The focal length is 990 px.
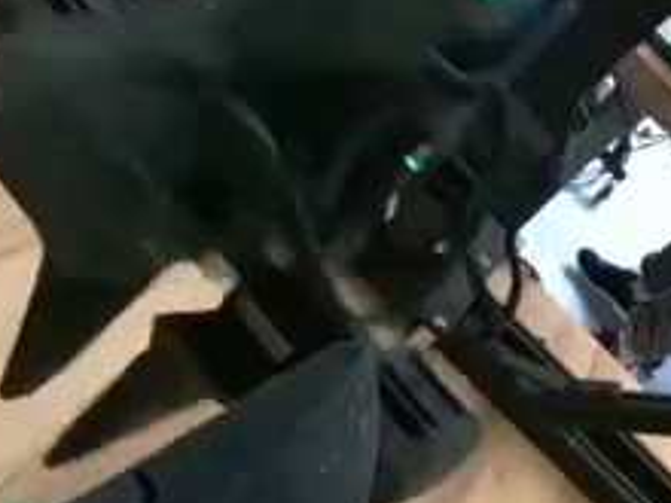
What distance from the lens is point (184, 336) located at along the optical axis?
25.5cm

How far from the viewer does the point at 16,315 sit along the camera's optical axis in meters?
0.447

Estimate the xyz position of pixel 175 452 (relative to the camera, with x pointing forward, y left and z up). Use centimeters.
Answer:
(7.9, 1.2, -1.5)

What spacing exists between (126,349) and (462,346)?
0.229 meters

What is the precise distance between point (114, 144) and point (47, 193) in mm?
20

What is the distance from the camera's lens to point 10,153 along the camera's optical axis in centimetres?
21.5

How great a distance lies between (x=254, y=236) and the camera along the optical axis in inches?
8.71

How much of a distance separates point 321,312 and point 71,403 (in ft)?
0.687

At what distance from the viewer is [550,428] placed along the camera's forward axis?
62.3 cm

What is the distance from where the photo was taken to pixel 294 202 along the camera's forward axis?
22.3 cm

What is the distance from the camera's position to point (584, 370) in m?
0.729

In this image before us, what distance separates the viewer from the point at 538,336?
0.671 m

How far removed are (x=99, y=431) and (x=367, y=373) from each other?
206mm

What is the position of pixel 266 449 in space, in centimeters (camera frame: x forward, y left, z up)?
(7.8, 0.5, -1.5)

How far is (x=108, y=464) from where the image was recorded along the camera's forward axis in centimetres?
42.6

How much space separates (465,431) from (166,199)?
9.6 cm

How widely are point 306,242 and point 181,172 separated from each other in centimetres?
4.2

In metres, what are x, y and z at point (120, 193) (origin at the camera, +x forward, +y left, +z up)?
(0.204, 0.040, 0.012)
